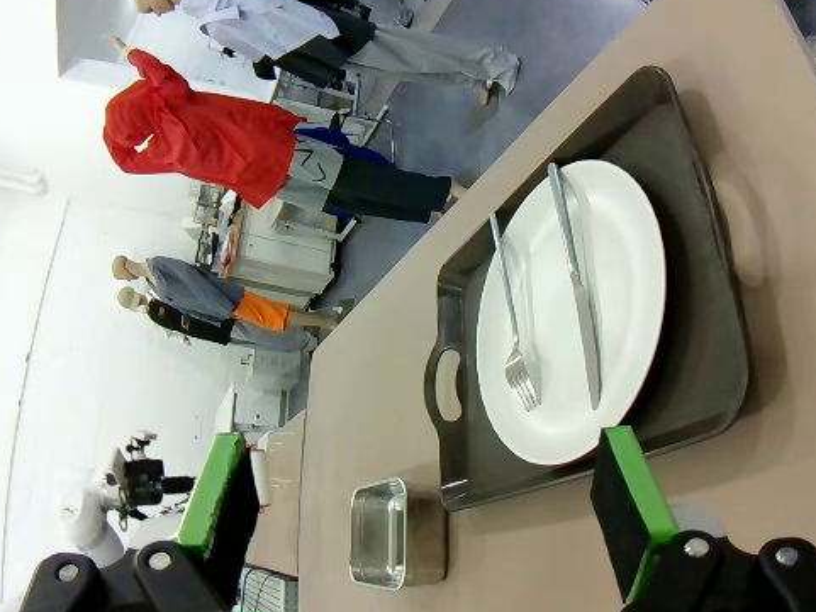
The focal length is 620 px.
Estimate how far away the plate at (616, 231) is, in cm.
51.1
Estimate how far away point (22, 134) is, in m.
4.256
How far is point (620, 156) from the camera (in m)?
0.497
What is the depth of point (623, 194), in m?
0.460
